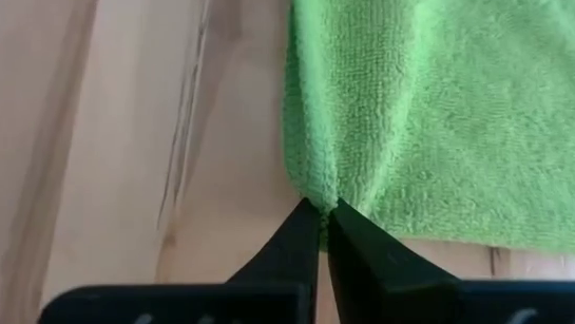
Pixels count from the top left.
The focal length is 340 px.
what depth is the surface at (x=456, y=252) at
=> About 134 millimetres from the camera.
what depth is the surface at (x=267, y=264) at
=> About 65 millimetres from the camera.
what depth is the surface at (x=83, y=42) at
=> About 132 millimetres from the camera.
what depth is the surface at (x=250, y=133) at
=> About 133 millimetres from the camera.
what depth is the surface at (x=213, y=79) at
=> About 135 millimetres from the camera.
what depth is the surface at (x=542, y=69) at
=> About 145 millimetres from the camera.
